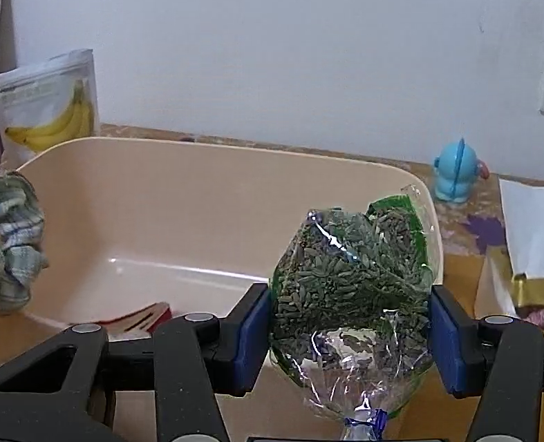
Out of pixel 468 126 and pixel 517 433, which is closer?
pixel 517 433

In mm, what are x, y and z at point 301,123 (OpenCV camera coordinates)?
(37, -127, 667)

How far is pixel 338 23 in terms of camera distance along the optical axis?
586mm

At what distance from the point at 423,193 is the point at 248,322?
0.807 feet

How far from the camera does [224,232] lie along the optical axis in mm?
424

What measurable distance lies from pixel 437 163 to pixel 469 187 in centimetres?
4.6

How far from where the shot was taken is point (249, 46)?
0.632 m

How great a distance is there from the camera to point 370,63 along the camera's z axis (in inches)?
23.64

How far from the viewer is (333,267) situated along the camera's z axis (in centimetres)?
13.5

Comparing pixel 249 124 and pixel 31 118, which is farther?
pixel 249 124

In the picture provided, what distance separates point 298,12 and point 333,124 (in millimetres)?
151

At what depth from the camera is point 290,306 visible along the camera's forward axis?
13.4 centimetres

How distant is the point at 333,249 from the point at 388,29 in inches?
20.02

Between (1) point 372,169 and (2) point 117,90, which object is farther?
(2) point 117,90

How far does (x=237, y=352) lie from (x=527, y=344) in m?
0.057

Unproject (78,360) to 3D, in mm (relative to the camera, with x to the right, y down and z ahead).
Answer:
(-35, 25, 84)

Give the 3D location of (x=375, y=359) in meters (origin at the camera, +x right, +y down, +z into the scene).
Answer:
(0.025, 0.035, 0.126)

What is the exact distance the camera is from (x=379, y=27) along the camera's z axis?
0.574m

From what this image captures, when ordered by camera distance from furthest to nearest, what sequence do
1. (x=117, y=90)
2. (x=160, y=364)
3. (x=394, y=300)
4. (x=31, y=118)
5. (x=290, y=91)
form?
(x=117, y=90) > (x=290, y=91) > (x=31, y=118) > (x=394, y=300) > (x=160, y=364)

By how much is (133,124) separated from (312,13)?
0.316 meters

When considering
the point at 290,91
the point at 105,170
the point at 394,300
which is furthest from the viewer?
the point at 290,91

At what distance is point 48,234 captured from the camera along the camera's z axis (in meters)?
0.394

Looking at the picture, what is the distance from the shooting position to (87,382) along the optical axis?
7.7 centimetres
